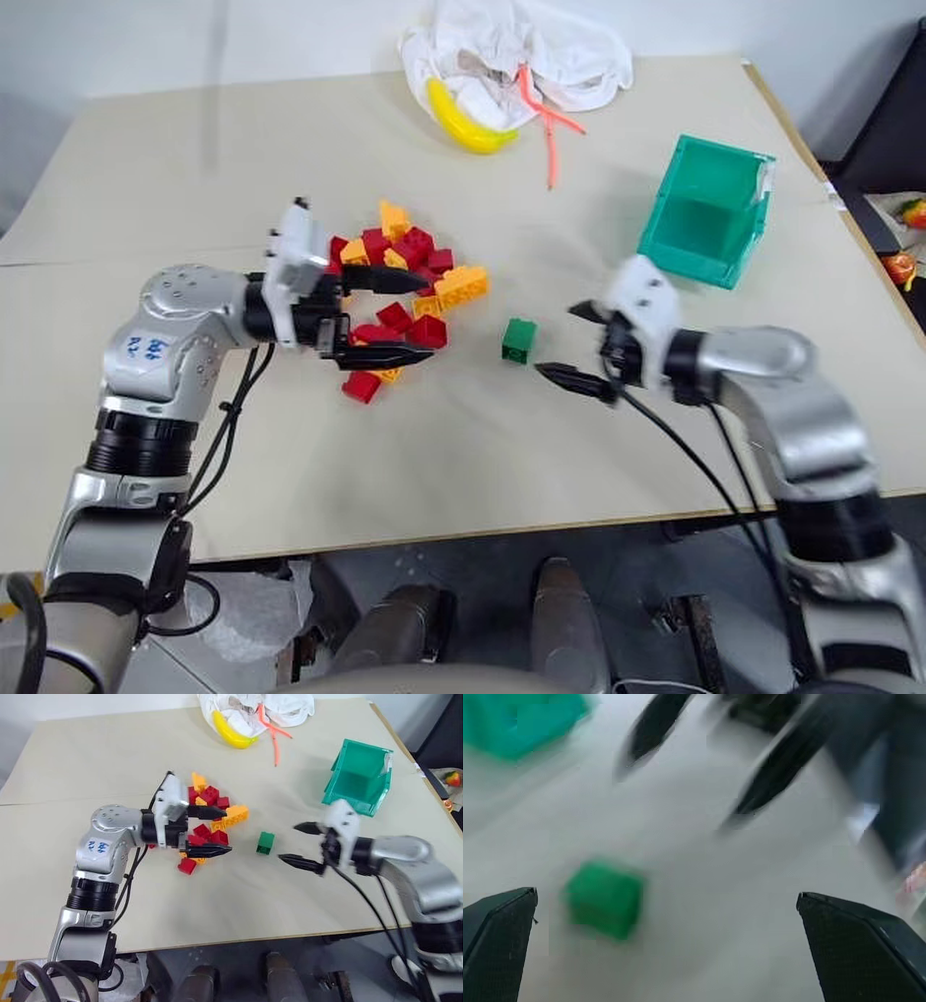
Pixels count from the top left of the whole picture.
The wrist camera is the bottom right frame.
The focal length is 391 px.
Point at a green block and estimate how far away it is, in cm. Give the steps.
Position in the image: (606, 900)
Edges: (567, 882), (640, 910)
Apparent span = sqrt((640 - 567)^2 + (910 - 882)^2) = 78 px
Actual span ≈ 4.7 cm
Distance from the camera = focal length * actual span / apparent span = 391 * 4.7 / 78 = 23.6 cm
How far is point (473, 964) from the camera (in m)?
0.065
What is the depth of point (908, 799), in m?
0.881
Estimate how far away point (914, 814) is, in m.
0.889
